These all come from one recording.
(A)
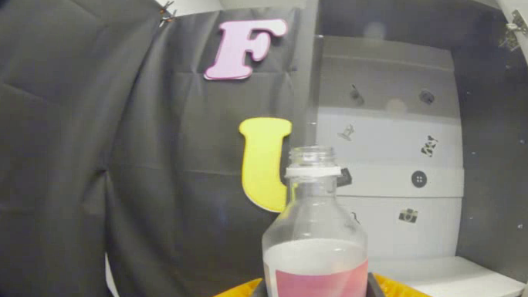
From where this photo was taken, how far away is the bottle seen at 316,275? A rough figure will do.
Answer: around 102 mm
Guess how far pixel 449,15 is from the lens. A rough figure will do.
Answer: around 347 mm
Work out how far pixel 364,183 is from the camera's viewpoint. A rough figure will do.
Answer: around 482 mm
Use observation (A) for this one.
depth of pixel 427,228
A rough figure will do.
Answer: around 425 mm
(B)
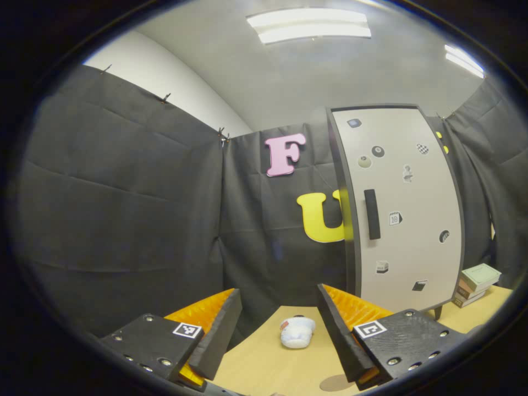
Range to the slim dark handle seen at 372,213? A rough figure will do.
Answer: around 357 mm
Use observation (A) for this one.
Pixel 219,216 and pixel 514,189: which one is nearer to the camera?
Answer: pixel 514,189
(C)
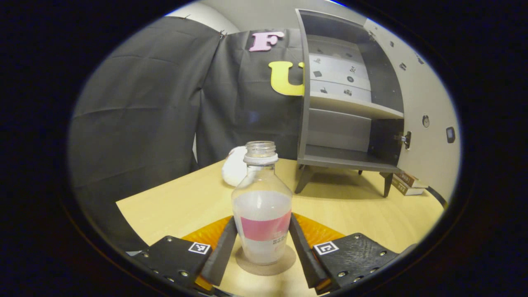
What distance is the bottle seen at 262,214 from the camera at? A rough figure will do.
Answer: around 102 mm
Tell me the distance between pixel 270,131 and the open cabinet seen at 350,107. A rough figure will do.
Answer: around 566 mm
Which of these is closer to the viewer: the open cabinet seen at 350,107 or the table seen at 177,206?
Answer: the table
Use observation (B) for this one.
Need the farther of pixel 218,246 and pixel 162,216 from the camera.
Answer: pixel 218,246
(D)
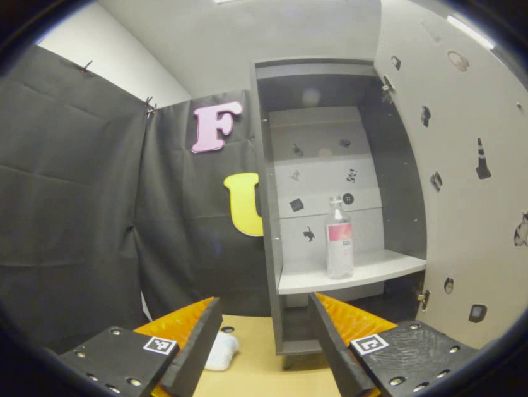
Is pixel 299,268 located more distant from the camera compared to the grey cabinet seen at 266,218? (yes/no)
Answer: yes
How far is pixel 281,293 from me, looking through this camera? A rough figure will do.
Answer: around 390 mm
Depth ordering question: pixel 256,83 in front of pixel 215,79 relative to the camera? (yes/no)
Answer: yes
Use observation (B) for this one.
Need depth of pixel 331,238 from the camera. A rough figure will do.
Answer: around 874 mm
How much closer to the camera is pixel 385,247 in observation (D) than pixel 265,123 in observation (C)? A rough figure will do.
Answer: 264 mm
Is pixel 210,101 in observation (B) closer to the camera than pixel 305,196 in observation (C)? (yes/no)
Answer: no
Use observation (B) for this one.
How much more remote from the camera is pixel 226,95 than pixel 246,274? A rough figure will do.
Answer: around 1177 mm
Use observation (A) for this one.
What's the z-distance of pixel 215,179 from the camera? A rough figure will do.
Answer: around 794 mm
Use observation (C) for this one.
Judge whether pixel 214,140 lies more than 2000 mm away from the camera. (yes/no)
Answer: no
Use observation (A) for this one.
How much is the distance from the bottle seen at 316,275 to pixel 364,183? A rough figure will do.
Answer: around 425 mm
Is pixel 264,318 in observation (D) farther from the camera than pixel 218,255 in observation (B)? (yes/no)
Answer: no
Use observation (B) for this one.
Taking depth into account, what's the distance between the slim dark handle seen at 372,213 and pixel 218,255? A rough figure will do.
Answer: around 972 mm
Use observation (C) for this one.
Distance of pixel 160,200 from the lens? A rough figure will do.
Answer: around 276 mm
